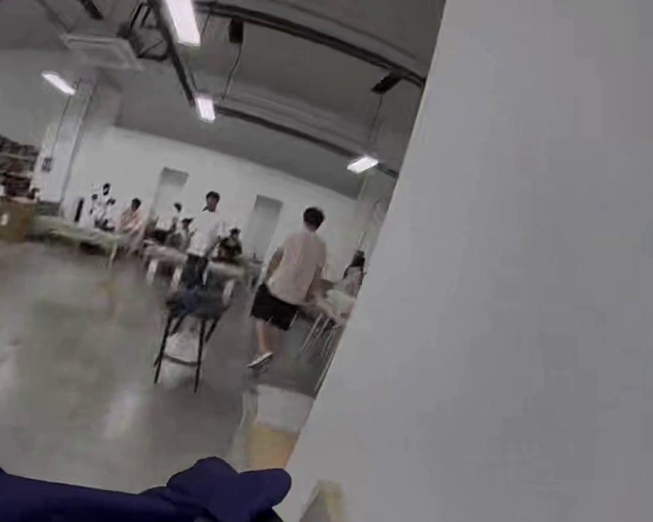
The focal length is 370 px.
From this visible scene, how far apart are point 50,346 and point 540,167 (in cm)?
324.4

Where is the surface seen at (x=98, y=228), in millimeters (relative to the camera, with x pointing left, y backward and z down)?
(3918, -5765, -745)

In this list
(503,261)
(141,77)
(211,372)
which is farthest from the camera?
(141,77)

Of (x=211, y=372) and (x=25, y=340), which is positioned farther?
(x=211, y=372)

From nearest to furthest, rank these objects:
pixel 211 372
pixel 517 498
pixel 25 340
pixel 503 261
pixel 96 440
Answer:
pixel 517 498 < pixel 503 261 < pixel 96 440 < pixel 25 340 < pixel 211 372

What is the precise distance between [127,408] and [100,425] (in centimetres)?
30.4

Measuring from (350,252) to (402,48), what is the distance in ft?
12.96

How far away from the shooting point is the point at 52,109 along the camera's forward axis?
5.40 metres

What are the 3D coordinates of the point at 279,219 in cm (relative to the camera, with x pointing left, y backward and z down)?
(84.0, -684.1, -76.0)

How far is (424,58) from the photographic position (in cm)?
419.2

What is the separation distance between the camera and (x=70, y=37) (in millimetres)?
3753

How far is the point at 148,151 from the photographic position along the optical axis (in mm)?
6118

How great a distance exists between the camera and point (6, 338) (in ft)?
7.16

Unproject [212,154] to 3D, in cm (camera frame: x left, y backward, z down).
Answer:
(196.0, -646.8, -199.7)

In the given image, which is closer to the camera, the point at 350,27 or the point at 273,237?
the point at 350,27

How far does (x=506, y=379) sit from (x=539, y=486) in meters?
0.16

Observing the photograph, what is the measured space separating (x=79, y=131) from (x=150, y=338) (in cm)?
474.7

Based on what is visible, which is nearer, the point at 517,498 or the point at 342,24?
the point at 517,498

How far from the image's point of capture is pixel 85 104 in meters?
5.66

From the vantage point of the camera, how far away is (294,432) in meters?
2.62

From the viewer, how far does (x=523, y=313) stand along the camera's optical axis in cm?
48.5

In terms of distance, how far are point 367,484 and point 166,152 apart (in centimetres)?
673.0

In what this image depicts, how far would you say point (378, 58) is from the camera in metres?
4.04
